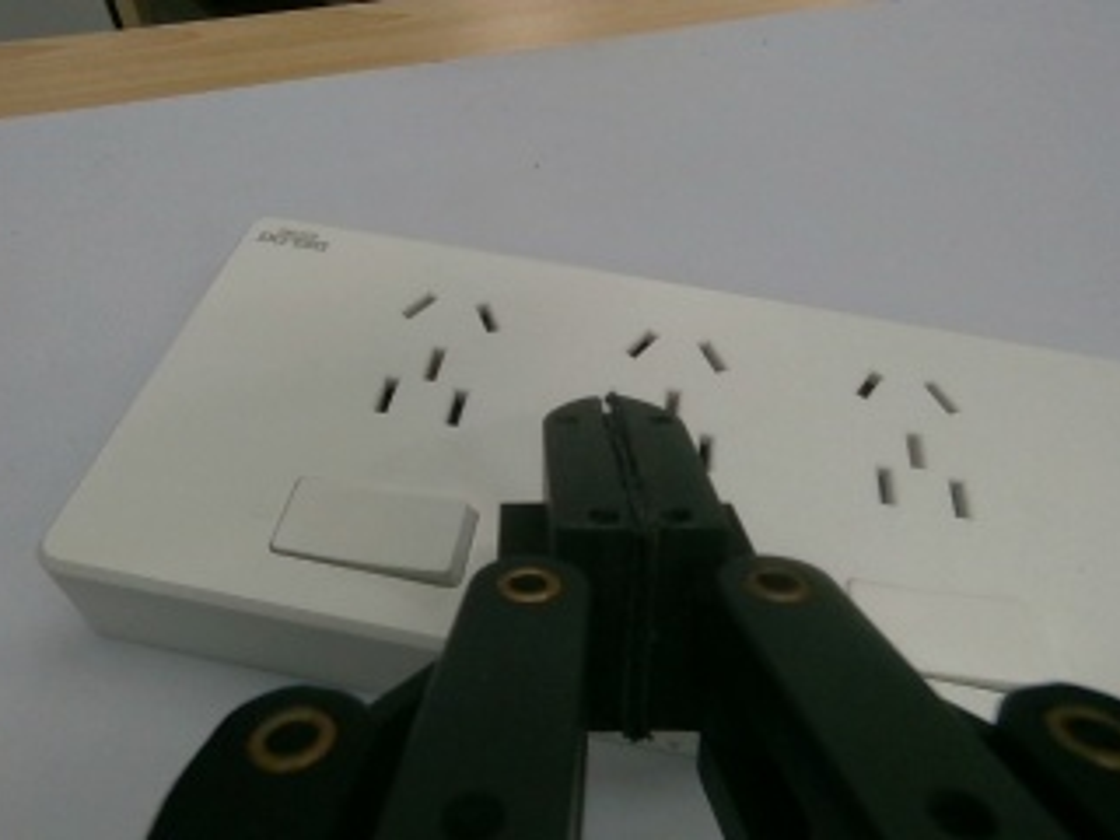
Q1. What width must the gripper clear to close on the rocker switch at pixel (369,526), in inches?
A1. 0.5 in.

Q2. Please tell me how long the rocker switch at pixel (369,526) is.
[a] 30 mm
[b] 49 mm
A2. a

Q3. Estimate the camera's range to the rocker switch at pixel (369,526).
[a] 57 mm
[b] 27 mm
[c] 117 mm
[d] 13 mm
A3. c

